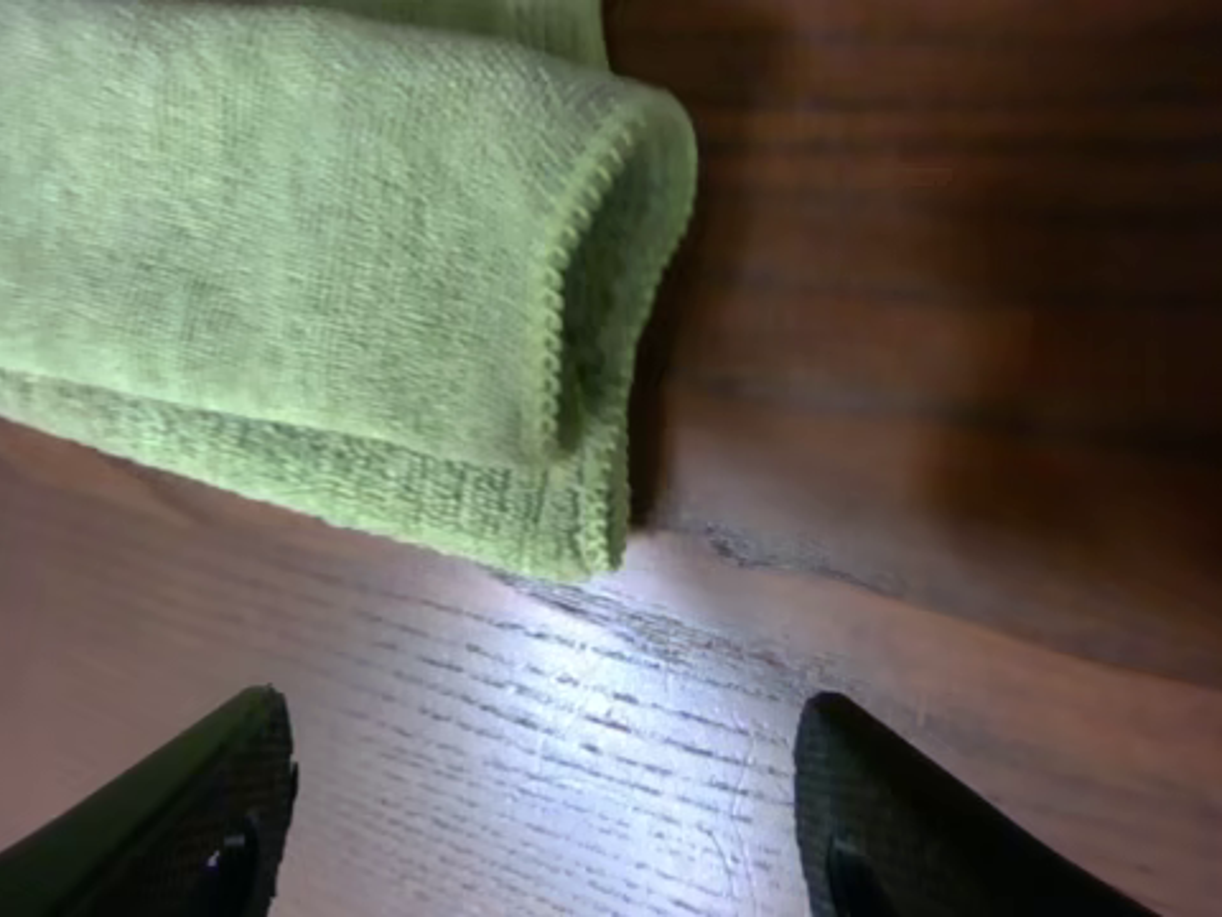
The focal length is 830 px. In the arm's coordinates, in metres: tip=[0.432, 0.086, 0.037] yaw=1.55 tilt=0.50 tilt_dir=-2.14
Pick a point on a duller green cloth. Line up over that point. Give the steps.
Duller green cloth: pixel (258, 240)
Spot straight below the gripper: (660, 617)
Error right in the image: about -0.059 m
Error up in the image: about 0.062 m
Image right, in the arm's axes = (cos(yaw), sin(yaw)) = (cos(1.55), sin(1.55)) = (0.021, 1.000)
Image up, in the arm's axes = (-sin(yaw), cos(yaw)) = (-1.000, 0.021)
Move = error right * image right + error up * image up = -0.059 * (0.021, 1.000) + 0.062 * (-1.000, 0.021) = (-0.063, -0.058) m
Target = tip + move = (0.432, 0.086) + (-0.063, -0.058) = (0.369, 0.028) m
Length of the move = sqrt((-0.063)^2 + (-0.058)^2) = 0.086 m
Lined up before moving (within 0.02 m)? 0.086 >= 0.02, so no
